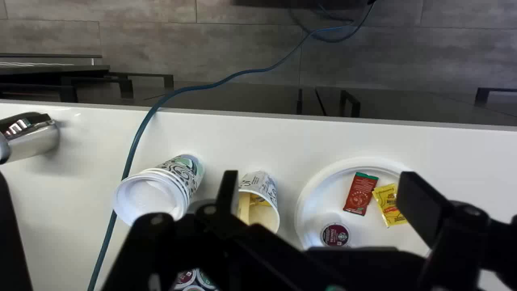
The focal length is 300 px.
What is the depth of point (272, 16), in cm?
126.6
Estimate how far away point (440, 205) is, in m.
0.124
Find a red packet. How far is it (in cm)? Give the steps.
Pixel: (365, 182)
Edges: (353, 213), (367, 174)
Span in pixels = √((367 − 353)² + (213 − 174)²) = 41 px
True span ≈ 6.9 cm
Distance from the camera = focal length × true span / span in pixels = 300 × 6.9 / 41 = 50.5 cm
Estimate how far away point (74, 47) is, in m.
1.469
